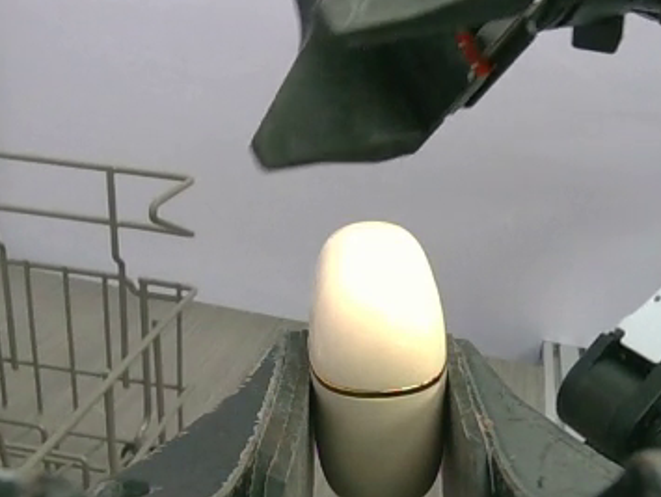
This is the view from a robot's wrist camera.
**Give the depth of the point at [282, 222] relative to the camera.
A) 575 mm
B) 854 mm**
B

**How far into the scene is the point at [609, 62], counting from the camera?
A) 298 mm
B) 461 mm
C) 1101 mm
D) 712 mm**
D

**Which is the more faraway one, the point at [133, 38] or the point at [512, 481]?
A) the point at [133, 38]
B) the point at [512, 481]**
A

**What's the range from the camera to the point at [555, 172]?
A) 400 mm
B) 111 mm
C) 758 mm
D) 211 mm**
C

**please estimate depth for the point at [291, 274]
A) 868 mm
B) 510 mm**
A

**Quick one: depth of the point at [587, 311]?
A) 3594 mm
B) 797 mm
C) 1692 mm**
B

